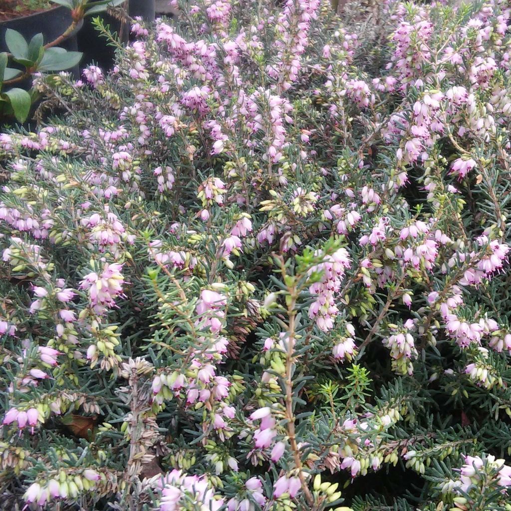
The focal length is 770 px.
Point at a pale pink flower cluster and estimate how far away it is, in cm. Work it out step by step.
Position in the image: (328, 288)
Edge pixels: (319, 328), (339, 248)
Apparent size = √((339 − 319)² + (328 − 248)²) = 82 px
Real size ≈ 4.1 cm
Depth = focal length × real size ÷ apparent size = 770 × 4.1 ÷ 82 = 38.5 cm
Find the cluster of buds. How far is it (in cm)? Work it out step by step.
Position in the image: (61, 487)
Edge pixels: (24, 497), (100, 476)
Apparent size = √((100 − 24)² + (497 − 476)²) = 79 px
Real size ≈ 3.6 cm
Depth = focal length × real size ÷ apparent size = 770 × 3.6 ÷ 79 = 35.1 cm
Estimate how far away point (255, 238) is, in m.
0.488
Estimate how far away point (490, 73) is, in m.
0.519
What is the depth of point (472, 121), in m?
0.498
